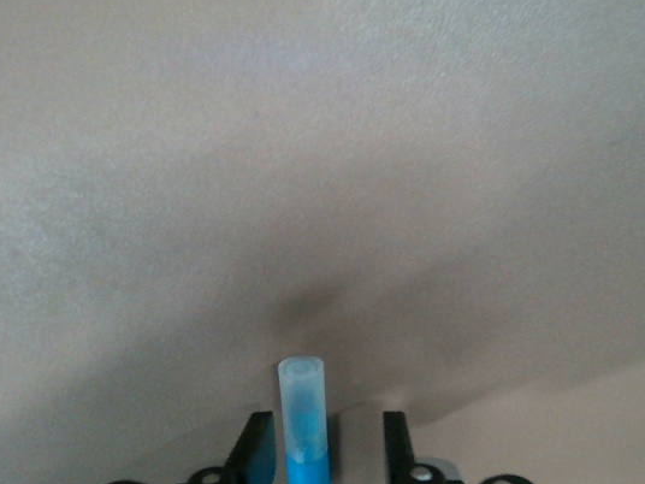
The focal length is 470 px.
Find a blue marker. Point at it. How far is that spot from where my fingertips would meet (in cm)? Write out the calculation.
Where the fingertips would meet: pixel (328, 436), depth ≈ 16.4 cm
Blue marker: pixel (301, 373), depth ≈ 15.5 cm
Forward = object depth − fingertip depth = 15.5 − 16.4 = -0.9 cm
Right of the fingertips ≈ -0.8 cm
Down from the fingertips ≈ -2.4 cm
Distance = √(forward² + right² + down²) = √((-0.9)² + (-0.8)² + (-2.4)²) = 2.7 cm
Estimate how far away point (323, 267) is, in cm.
15.3
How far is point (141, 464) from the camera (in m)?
0.17
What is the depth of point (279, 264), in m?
0.15
